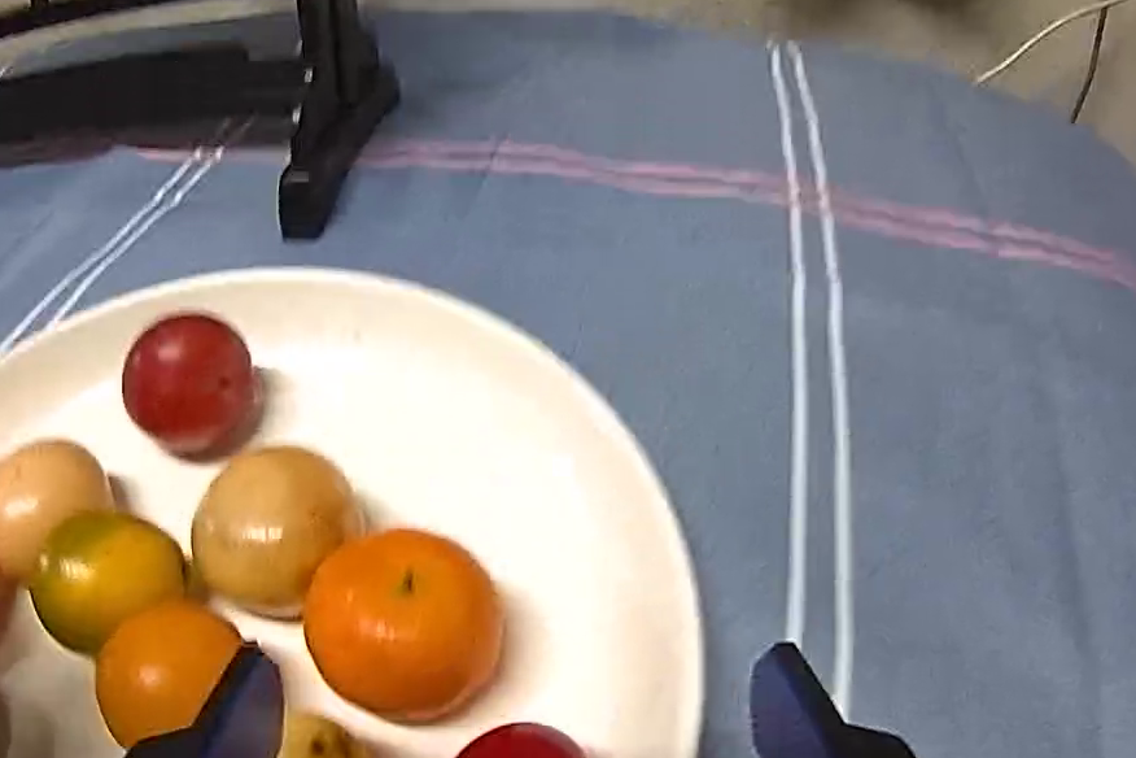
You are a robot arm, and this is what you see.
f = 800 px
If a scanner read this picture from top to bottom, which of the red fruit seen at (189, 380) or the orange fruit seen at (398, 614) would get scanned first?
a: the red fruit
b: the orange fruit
a
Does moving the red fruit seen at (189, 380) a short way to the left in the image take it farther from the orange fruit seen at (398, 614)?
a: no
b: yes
b
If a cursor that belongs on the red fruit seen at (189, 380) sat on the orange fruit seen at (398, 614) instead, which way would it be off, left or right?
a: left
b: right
b
